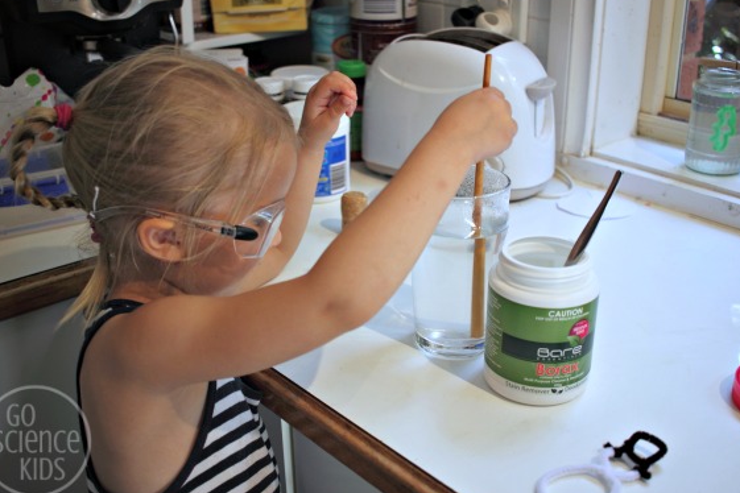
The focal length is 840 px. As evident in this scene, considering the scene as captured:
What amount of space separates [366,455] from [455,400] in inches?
4.8

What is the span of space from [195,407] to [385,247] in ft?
1.08

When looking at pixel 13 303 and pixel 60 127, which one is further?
pixel 13 303

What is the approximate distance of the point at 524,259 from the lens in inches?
33.8

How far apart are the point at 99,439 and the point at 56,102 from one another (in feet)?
2.36

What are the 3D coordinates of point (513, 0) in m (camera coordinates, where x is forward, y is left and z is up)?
(1.38, -0.24, 0.40)

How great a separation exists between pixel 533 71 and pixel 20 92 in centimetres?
81

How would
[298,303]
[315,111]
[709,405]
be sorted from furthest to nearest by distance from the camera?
[315,111], [709,405], [298,303]

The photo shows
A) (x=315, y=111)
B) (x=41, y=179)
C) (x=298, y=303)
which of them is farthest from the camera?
(x=41, y=179)

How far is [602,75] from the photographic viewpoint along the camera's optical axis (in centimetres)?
136

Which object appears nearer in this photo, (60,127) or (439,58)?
(60,127)

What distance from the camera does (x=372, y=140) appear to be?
4.58 ft

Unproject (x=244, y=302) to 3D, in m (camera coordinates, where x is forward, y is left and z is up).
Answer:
(0.69, 0.10, -0.05)

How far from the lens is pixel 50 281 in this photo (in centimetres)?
110

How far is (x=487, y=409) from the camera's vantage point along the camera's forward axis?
828 mm

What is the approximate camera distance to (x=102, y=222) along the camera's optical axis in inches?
32.7

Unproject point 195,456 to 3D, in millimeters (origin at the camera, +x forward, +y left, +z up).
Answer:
(878, 181, -219)

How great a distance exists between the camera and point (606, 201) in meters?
0.80

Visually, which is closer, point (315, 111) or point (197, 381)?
point (197, 381)

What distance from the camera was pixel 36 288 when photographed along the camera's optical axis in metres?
1.09

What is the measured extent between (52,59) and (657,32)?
997mm

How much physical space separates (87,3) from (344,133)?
0.44 metres

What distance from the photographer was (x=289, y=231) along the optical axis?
1.05m
